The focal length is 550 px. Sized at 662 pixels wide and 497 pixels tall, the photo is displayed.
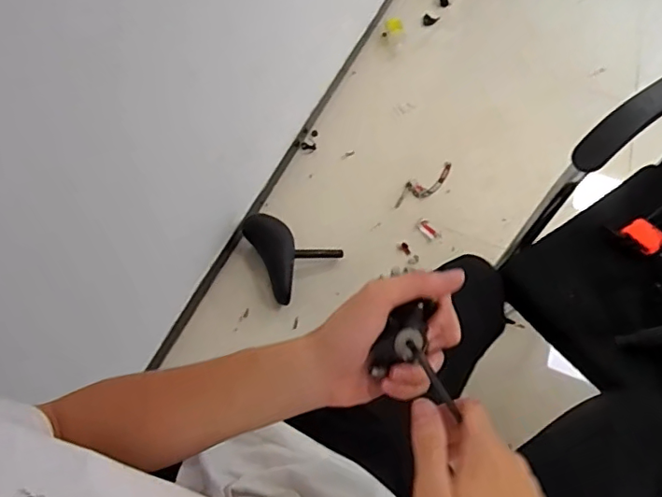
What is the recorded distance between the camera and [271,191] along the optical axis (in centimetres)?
141.7

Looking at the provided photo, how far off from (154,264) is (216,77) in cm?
40.0

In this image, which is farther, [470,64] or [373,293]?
[470,64]

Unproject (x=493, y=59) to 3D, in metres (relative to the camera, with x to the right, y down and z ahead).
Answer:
(0.661, -0.769, 2.225)

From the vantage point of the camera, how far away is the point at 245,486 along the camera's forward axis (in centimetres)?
45.8

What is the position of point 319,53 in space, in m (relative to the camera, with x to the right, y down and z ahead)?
(-0.032, -0.564, 1.586)

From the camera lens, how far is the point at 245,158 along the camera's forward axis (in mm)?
1230

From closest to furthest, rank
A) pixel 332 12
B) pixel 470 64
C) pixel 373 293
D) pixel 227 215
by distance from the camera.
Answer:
pixel 373 293 < pixel 227 215 < pixel 332 12 < pixel 470 64

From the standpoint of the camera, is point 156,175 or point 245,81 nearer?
point 156,175

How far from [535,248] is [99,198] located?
0.76 meters

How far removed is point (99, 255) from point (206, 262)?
0.22 meters

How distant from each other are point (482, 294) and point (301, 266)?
583 mm

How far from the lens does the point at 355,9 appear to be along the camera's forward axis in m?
1.71

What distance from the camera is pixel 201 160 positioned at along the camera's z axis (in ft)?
3.60

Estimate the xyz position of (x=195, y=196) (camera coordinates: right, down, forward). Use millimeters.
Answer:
(-279, -107, 1127)

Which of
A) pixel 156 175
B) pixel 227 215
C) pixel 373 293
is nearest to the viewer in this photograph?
pixel 373 293

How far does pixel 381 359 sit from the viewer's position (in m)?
0.40

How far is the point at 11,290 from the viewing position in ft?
3.41

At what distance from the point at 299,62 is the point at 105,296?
810mm

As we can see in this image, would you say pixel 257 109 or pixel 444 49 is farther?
pixel 444 49

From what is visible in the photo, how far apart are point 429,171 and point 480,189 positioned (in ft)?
0.50

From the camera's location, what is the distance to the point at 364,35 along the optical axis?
1.79m

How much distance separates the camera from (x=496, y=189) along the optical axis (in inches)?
60.75
